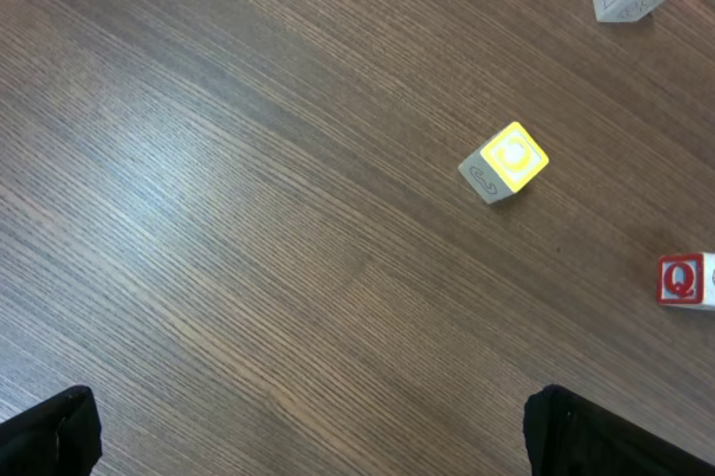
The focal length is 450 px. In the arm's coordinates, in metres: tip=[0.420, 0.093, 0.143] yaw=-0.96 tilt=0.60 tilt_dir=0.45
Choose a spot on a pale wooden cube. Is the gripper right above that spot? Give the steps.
Pale wooden cube: pixel (705, 279)
Going straight down, the gripper lands at: (287, 351)
Error right in the image ≈ 0.231 m
Error up in the image ≈ 0.042 m
Image right, in the arm's axes = (cos(yaw), sin(yaw)) = (cos(-0.96), sin(-0.96)) = (0.574, -0.819)
Image up, in the arm's axes = (-sin(yaw), cos(yaw)) = (0.819, 0.574)
Move = error right × image right + error up × image up = 0.231 × (0.574, -0.819) + 0.042 × (0.819, 0.574) = (0.167, -0.165) m
New position = tip + move = (0.420, 0.093) + (0.167, -0.165) = (0.587, -0.072) m
Distance to move = √(0.167² + (-0.165)²) = 0.235 m
Lined up (within 0.02 m)? 0.235 ≥ 0.02, so no
